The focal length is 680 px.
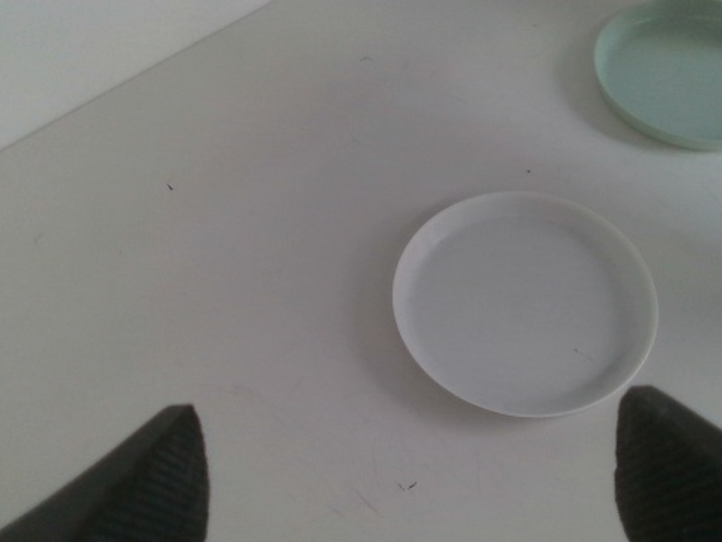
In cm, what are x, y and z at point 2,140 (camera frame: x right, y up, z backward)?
(-32.2, 11.7, -63.2)

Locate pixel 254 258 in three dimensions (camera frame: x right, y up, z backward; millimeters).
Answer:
(-86, 10, -556)

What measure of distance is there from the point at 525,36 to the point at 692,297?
1.095 feet

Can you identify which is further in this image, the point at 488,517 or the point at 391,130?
the point at 391,130

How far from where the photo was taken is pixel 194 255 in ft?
1.845

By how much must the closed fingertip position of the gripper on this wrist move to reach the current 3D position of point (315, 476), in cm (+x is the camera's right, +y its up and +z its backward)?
(-4.0, -10.4, -33.0)

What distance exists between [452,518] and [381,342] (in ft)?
0.439

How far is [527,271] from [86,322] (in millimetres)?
339

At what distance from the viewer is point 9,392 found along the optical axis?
50.5cm

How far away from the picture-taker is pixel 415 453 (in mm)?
451

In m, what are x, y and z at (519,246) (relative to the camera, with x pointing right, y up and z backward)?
(0.126, 0.020, -0.535)

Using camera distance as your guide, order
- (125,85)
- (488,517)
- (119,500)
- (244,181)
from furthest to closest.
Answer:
(125,85) → (244,181) → (488,517) → (119,500)

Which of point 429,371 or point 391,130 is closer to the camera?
point 429,371

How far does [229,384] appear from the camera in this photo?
1.616 feet

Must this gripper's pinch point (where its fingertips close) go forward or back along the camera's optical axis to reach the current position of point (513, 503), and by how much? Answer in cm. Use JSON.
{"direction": "forward", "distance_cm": 30.8}

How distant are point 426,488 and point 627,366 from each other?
0.158 m

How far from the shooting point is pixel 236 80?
691 millimetres

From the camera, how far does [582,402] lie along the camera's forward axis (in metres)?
0.444

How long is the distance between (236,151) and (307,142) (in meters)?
0.065

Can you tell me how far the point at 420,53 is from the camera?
2.286 feet

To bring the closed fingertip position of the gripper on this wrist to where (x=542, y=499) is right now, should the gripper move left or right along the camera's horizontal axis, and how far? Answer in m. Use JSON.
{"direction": "right", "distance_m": 0.105}

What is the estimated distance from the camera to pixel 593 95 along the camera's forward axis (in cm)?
62.9

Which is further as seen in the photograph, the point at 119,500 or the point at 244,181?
the point at 244,181

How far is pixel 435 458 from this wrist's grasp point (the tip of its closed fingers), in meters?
0.344

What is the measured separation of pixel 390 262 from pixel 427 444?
153 mm

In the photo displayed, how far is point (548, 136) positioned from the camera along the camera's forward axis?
60.6cm

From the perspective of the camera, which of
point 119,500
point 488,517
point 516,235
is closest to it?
point 119,500
